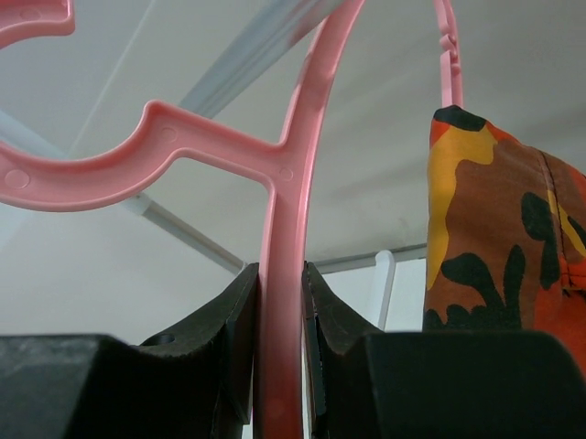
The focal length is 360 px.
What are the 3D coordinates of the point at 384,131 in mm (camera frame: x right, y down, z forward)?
(122, -124, 492)

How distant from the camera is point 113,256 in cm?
90.9

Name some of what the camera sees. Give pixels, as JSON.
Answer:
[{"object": "hanger", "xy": [283, 183]}]

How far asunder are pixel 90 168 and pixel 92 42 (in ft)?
1.83

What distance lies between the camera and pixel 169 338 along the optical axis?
0.239 feet

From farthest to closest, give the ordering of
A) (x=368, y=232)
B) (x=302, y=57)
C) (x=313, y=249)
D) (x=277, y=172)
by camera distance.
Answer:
(x=313, y=249)
(x=368, y=232)
(x=302, y=57)
(x=277, y=172)

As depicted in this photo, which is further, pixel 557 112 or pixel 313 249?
pixel 313 249

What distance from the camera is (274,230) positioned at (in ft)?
0.44

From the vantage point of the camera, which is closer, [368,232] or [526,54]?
[526,54]

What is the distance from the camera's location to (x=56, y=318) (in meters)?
0.81

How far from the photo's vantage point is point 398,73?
420mm

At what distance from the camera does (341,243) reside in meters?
0.76

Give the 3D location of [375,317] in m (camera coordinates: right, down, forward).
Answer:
(0.135, 0.159, 0.601)

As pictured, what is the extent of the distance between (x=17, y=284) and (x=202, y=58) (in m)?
0.67

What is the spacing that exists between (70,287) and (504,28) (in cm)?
94.5

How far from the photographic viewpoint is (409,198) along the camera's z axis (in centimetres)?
57.8

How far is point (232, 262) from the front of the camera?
1.453 feet

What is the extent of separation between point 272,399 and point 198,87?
17.1 centimetres
